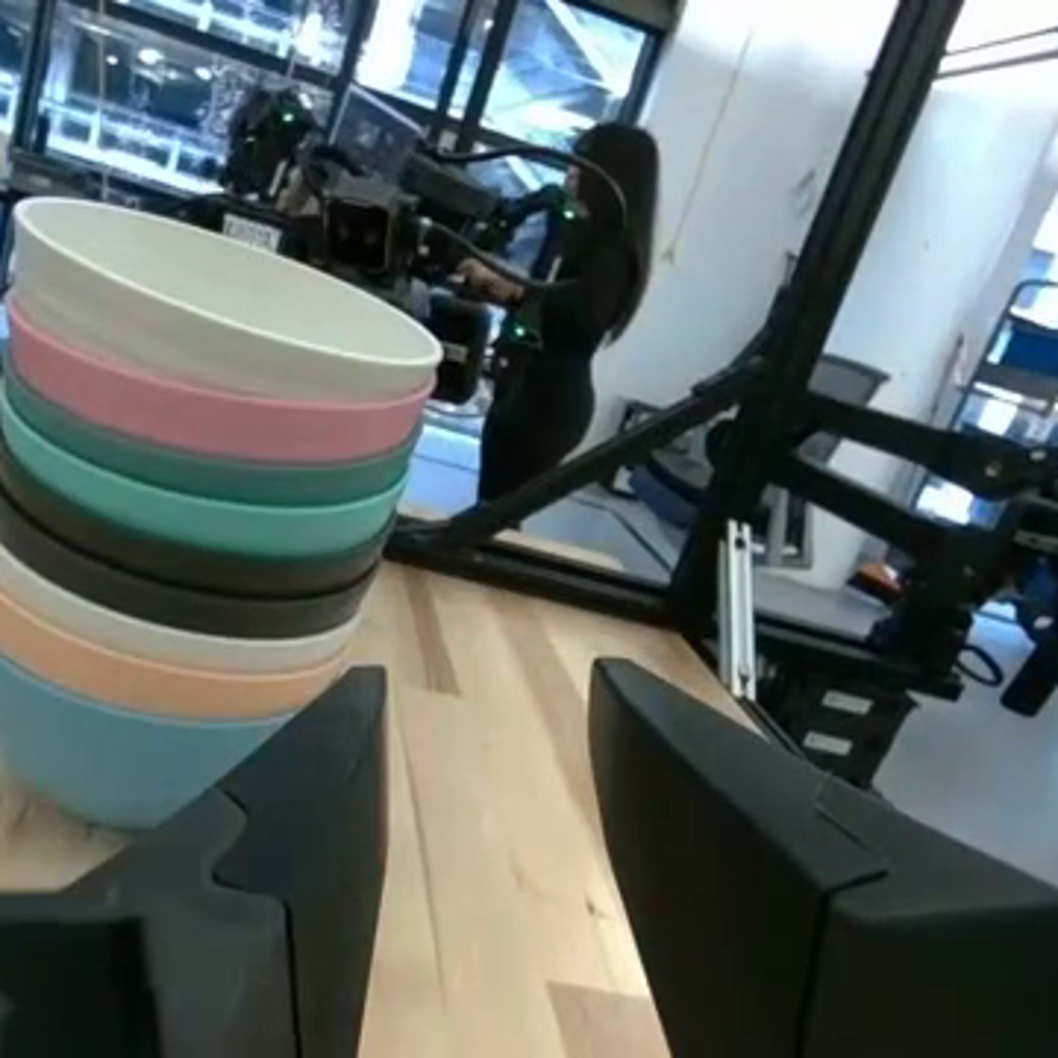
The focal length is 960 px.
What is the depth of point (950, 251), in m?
4.205
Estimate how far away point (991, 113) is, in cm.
411.9
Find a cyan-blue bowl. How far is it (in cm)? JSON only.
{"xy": [116, 762], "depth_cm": 32.7}
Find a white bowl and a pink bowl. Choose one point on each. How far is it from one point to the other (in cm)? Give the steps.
White bowl: at (163, 263), depth ≈ 35.6 cm
Pink bowl: at (168, 412), depth ≈ 27.0 cm
Gap across the image ≈ 7.2 cm
Depth gap = 35.6 - 27.0 = 8.6 cm
Straight-line distance = sqrt(gap across the image^2 + depth gap^2) = sqrt(7.2^2 + 8.6^2) = 11.2 cm
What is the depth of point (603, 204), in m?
2.276
